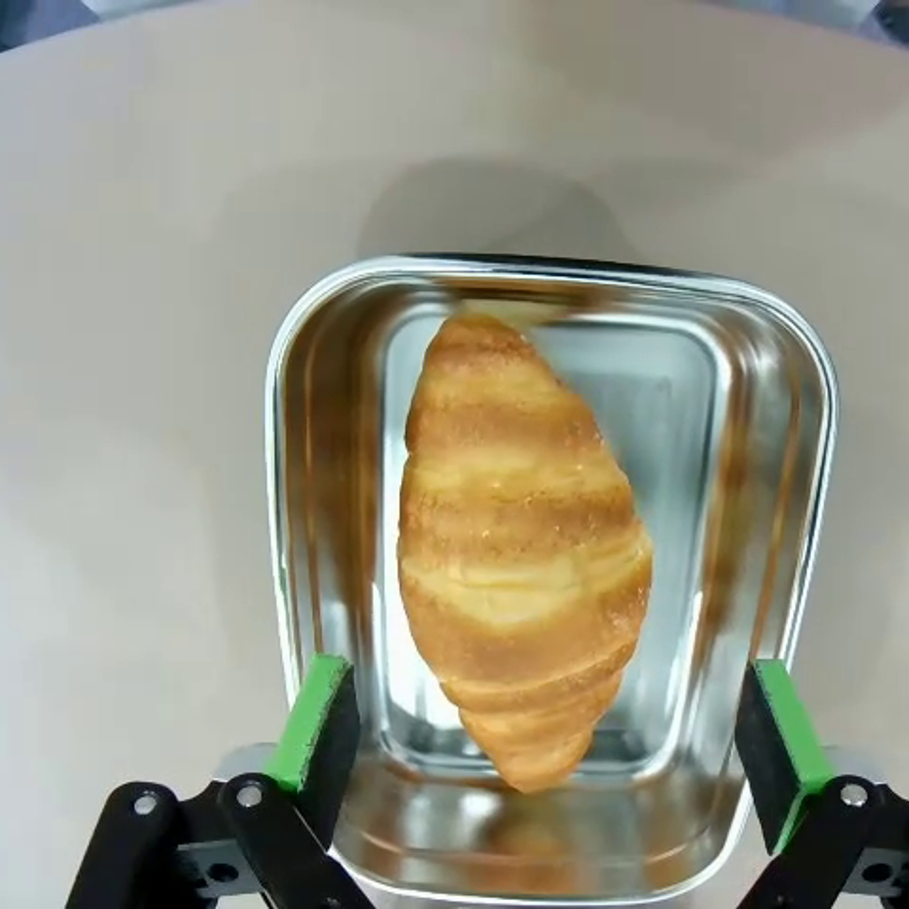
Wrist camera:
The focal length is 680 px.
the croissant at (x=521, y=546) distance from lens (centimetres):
16.0
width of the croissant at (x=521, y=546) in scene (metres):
0.066
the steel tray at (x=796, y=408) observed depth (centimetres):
15.4
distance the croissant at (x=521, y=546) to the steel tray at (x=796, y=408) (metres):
0.073
